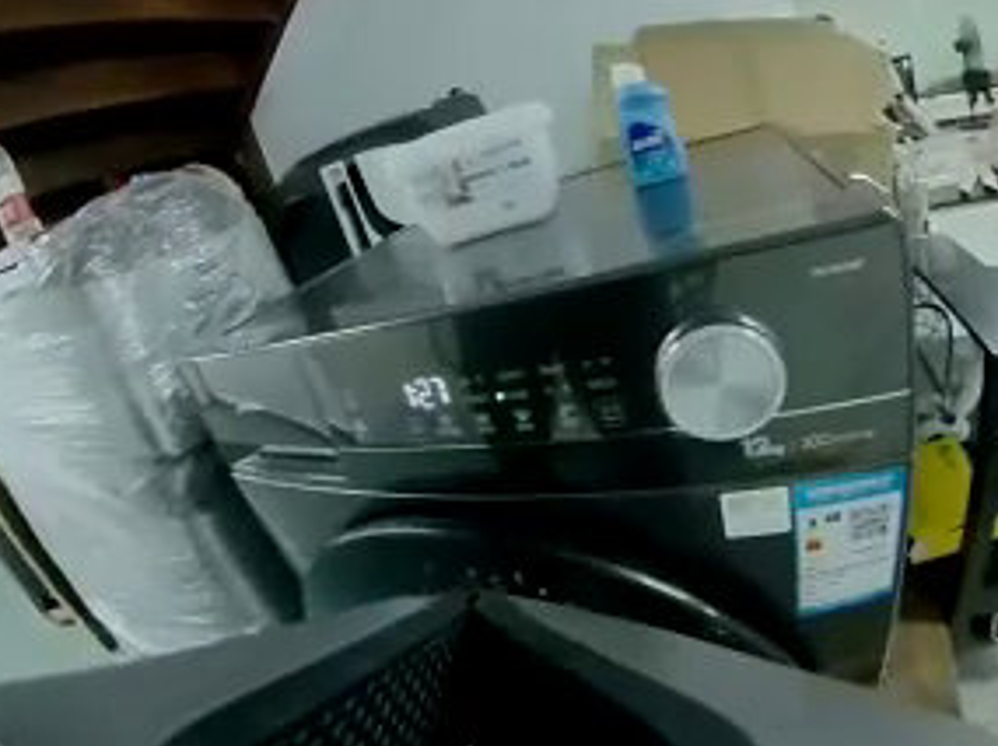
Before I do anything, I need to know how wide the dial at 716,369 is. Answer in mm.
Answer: ~64 millimetres
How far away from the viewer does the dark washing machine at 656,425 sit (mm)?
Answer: ~284 millimetres
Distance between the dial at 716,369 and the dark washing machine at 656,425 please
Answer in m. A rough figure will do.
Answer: ~0.05 metres
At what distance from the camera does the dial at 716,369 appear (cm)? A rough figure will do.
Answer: ~24 centimetres
